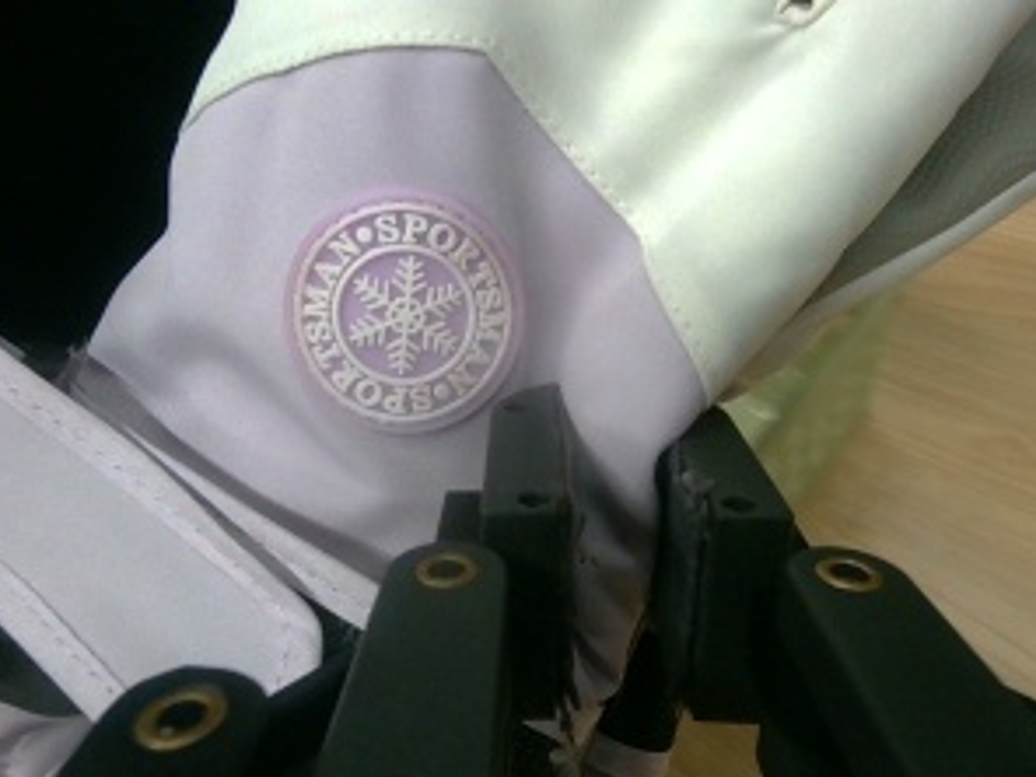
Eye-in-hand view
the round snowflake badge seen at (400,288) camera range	9cm
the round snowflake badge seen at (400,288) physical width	3cm
